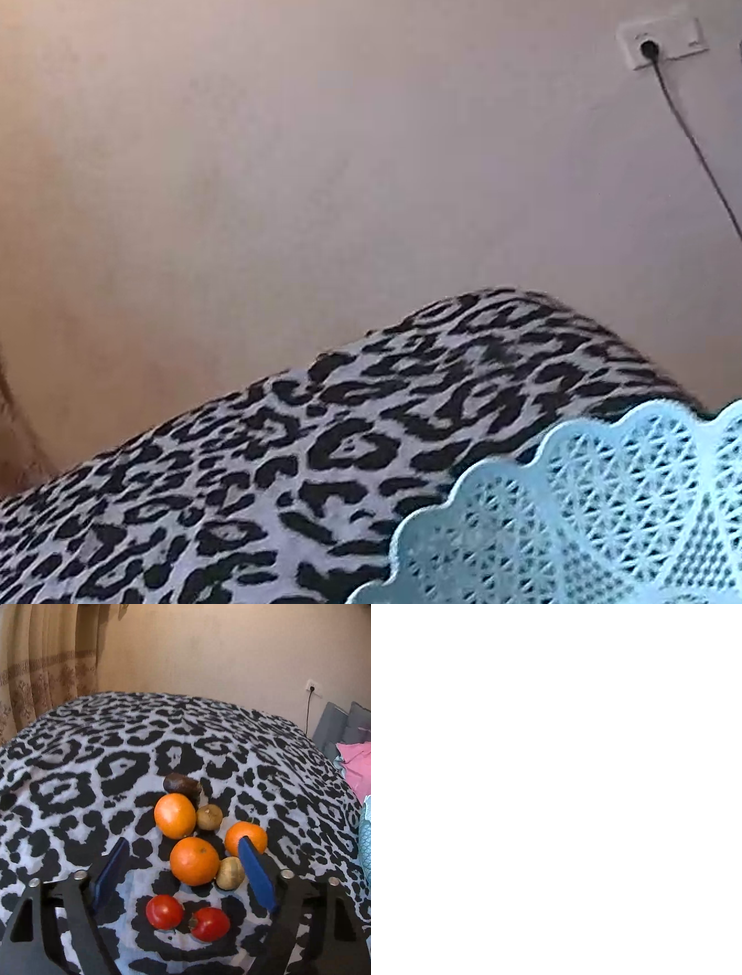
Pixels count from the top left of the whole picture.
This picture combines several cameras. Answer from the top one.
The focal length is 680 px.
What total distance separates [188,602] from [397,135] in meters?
1.039

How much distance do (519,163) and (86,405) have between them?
1035mm

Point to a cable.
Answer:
[733,211]

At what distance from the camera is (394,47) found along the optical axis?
1.227m

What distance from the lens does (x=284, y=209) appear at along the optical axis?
1299 mm

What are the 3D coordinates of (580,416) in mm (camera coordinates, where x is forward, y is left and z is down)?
(379, -122, 64)

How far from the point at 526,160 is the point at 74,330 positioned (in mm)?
982

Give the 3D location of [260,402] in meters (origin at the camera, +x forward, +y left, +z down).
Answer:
(0.620, 0.104, 0.090)

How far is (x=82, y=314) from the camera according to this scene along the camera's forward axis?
1.352m

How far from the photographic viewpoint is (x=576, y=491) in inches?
10.58

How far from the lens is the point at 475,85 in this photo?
1.240m

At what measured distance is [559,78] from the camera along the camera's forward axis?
1.233 meters

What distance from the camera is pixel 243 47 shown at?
4.030 ft

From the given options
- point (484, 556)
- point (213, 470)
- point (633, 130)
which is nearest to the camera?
point (484, 556)

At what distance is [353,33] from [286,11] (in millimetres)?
134

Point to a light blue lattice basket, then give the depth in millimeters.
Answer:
[480,531], 263 millimeters

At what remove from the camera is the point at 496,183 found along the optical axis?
1.278 meters

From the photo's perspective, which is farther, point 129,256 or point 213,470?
point 129,256

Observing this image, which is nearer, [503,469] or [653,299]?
[503,469]
